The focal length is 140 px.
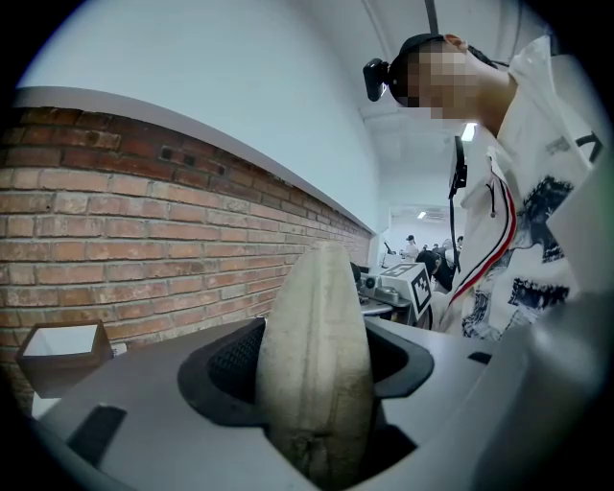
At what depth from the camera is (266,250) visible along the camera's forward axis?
2.206ft

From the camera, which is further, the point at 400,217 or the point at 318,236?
the point at 400,217

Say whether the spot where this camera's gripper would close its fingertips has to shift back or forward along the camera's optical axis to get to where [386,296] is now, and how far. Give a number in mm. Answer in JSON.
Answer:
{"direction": "forward", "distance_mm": 76}

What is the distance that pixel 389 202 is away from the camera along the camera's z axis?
254.6cm

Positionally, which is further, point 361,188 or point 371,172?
point 371,172

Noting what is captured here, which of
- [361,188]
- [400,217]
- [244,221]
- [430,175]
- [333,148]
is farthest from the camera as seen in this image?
[400,217]

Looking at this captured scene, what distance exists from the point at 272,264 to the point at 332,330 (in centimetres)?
66.2

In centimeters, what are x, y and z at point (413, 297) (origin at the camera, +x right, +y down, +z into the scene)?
(13.9, 6.5, 15.9)

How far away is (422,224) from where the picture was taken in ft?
11.744

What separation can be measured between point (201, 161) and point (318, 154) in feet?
1.877

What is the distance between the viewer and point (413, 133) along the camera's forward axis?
1.578 m

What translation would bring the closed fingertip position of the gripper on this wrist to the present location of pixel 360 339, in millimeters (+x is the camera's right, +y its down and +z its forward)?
(26, 4, -31)

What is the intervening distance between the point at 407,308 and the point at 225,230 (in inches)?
22.30

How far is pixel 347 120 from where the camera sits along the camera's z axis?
1019 millimetres

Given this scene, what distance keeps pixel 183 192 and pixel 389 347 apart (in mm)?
567

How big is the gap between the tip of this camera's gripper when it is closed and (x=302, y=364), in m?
0.042

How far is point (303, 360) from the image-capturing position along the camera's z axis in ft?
0.242

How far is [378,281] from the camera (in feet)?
0.708

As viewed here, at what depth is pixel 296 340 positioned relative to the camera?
81mm

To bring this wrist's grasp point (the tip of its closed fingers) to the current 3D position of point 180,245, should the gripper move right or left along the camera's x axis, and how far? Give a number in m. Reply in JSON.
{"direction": "left", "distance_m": 0.402}

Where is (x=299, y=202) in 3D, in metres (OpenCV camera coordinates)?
(-0.039, -0.268, 0.834)

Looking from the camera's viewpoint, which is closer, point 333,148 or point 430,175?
point 333,148

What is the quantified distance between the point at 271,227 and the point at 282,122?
1.520 feet

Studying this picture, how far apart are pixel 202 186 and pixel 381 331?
22.51 inches

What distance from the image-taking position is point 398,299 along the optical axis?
0.172 meters

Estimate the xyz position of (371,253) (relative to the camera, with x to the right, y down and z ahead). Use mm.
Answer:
(1287, 110, 2715)

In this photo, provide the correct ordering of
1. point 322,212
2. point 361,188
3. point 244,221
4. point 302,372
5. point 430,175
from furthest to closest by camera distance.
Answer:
point 430,175
point 361,188
point 322,212
point 244,221
point 302,372
